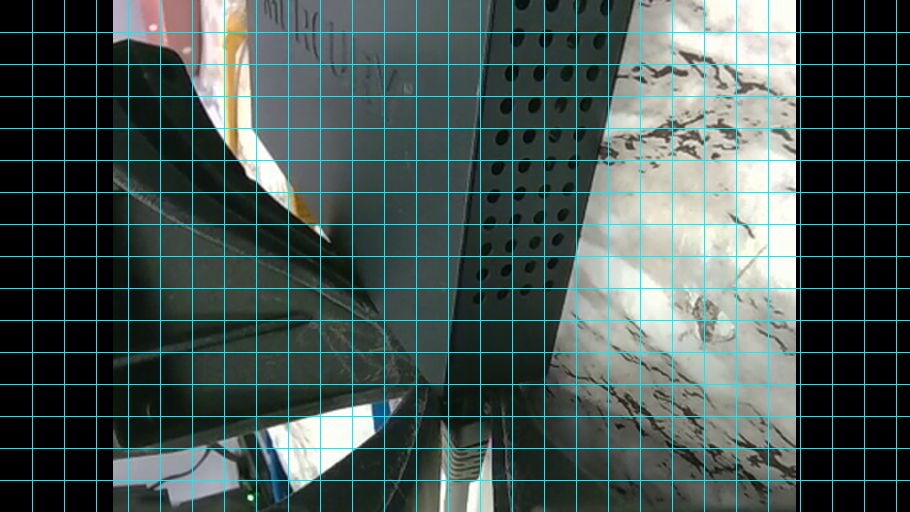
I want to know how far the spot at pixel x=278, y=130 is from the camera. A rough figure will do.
20 centimetres
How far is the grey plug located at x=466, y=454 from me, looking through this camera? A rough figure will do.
14 centimetres
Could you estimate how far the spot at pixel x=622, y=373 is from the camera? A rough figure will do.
11 centimetres
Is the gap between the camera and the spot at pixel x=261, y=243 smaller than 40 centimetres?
yes
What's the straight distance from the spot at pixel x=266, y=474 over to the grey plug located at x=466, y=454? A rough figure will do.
41 centimetres
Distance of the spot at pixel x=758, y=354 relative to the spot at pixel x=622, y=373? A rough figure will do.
3 centimetres
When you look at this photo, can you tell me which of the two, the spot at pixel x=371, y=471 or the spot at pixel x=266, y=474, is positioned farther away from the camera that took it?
the spot at pixel x=266, y=474
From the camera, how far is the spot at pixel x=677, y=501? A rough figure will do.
11 centimetres
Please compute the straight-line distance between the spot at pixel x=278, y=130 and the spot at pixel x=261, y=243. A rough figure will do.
5 centimetres
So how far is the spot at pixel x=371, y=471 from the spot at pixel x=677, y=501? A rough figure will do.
5 centimetres
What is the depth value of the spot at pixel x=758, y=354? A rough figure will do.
9 centimetres
